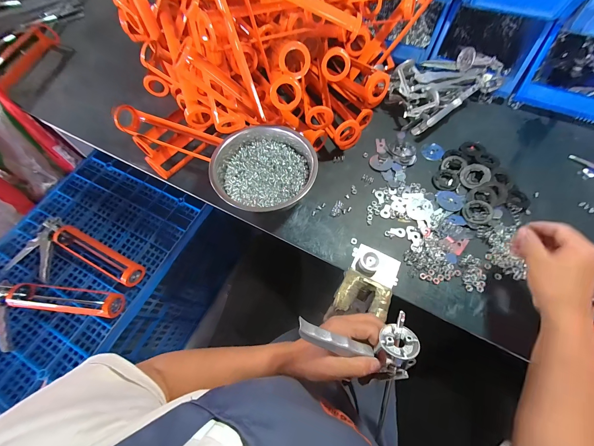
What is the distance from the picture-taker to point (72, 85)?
70.7 cm

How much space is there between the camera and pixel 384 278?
42.7cm

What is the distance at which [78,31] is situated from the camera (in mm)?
761

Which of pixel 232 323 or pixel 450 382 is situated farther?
pixel 232 323

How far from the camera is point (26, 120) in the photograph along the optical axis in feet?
2.132

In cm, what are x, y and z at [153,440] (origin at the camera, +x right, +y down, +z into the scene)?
(-10.8, 16.2, 19.0)

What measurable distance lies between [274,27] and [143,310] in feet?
2.329

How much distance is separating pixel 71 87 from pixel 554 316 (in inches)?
43.98

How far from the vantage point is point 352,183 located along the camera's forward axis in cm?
51.5

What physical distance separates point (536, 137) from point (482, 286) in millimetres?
395

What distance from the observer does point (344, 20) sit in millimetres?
512

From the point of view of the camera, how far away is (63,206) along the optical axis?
0.732 m

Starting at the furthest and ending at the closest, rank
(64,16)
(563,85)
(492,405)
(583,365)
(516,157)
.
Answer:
(64,16) → (563,85) → (516,157) → (492,405) → (583,365)

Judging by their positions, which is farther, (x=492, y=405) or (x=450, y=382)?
(x=450, y=382)

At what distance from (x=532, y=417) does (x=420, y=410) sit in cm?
20.1

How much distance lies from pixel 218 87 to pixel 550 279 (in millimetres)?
583

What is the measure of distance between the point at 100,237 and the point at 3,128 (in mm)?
326

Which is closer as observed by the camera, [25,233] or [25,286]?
[25,286]

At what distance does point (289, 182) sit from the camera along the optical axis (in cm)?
47.3

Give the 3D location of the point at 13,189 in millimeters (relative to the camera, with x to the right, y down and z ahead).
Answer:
(-832, -99, 745)

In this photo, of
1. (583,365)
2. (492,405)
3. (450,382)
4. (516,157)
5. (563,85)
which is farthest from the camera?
(563,85)

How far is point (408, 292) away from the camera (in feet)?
1.383

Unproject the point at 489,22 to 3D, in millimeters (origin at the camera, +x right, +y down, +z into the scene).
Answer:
(518, -541, 684)
